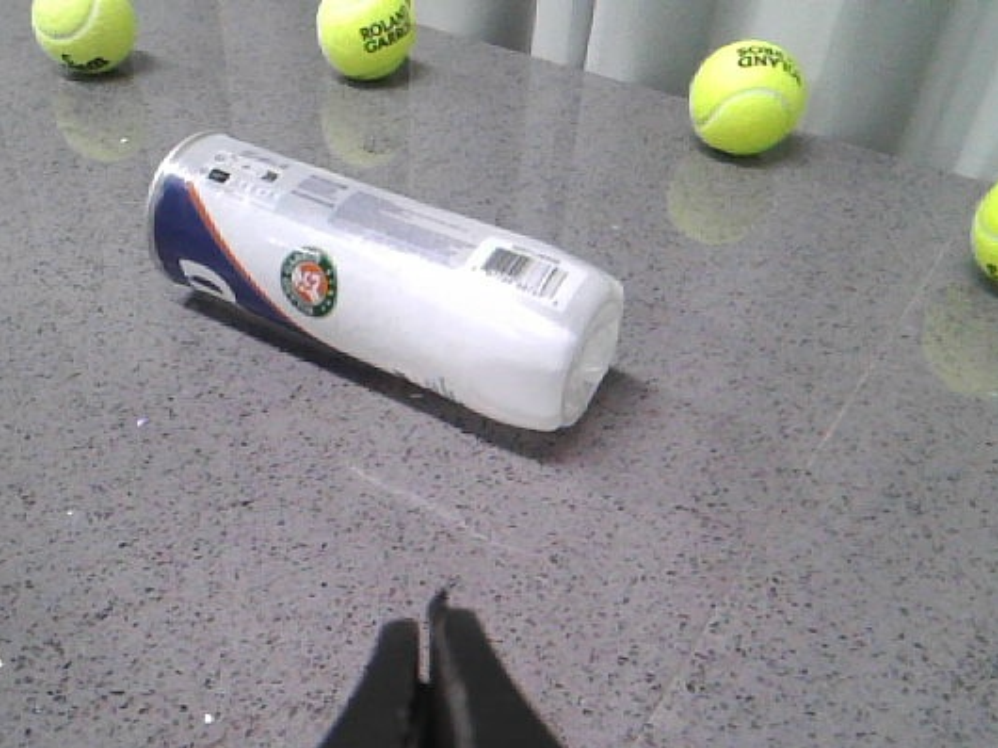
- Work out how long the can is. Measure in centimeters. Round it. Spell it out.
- Twenty-two centimetres.
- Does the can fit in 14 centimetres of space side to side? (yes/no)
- Yes.
